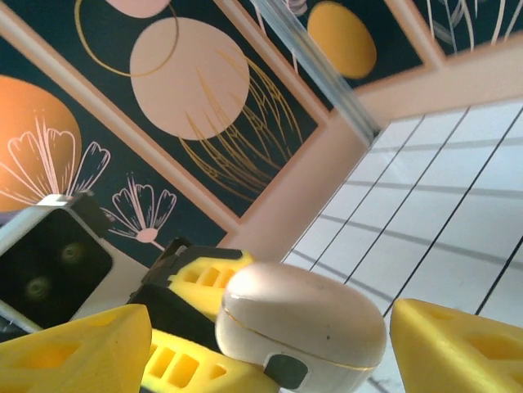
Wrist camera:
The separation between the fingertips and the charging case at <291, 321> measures 7 millimeters.
